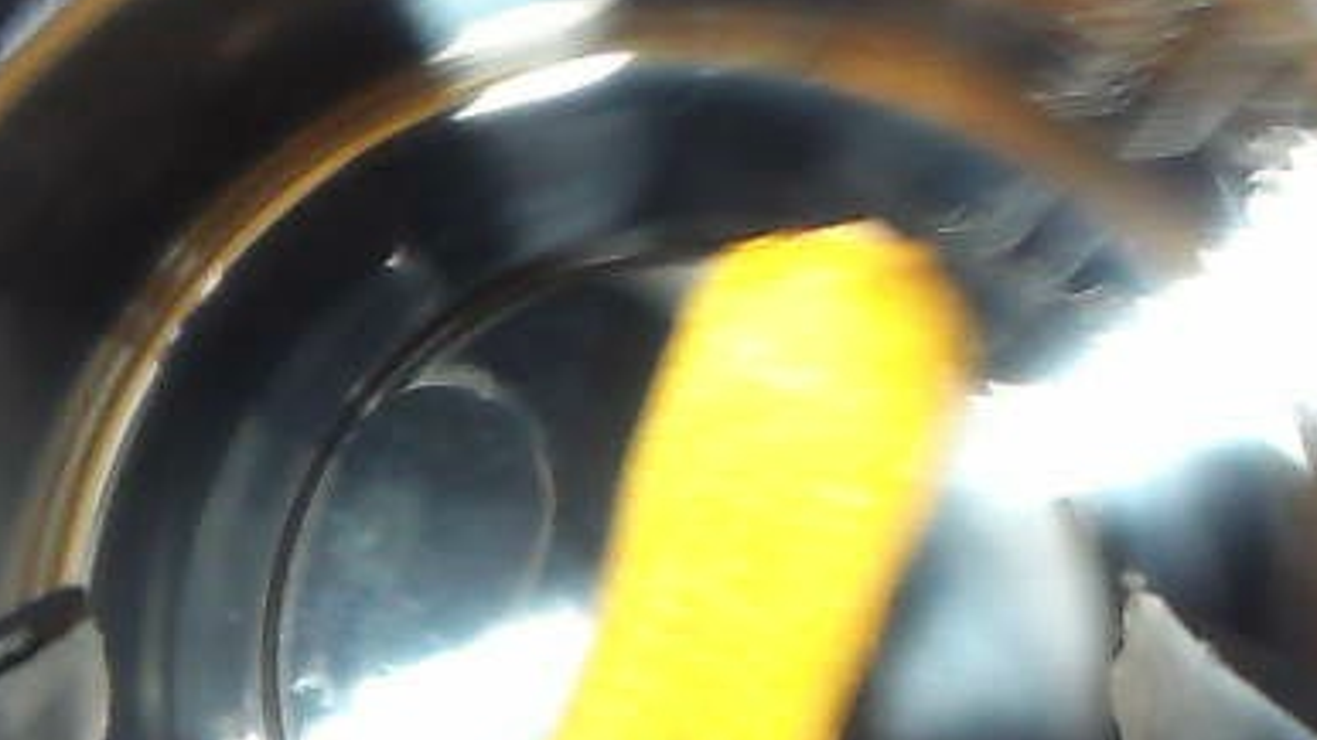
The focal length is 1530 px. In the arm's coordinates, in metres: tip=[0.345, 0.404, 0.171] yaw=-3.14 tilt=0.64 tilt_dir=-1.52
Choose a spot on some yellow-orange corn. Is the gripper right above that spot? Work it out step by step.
Yellow-orange corn: pixel (823, 352)
Going straight down, the gripper lands at: (619, 665)
Offset right in the picture ≈ 0.026 m
Offset up in the picture ≈ 0.040 m
Picture right, in the arm's axes = (cos(yaw), sin(yaw)) = (cos(-3.14), sin(-3.14)) = (-1.000, -0.002)
Picture up, in the arm's axes = (-sin(yaw), cos(yaw)) = (0.002, -1.000)
Move = offset right · picture right + offset up · picture up = 0.026 · (-1.000, -0.002) + 0.040 · (0.002, -1.000) = (-0.026, -0.040) m
Goal = tip + move = (0.345, 0.404) + (-0.026, -0.040) = (0.319, 0.364) m
Length of the move = √((-0.026)² + (-0.040)²) = 0.048 m
Lined up (within 0.02 m)? 0.048 ≥ 0.02, so no
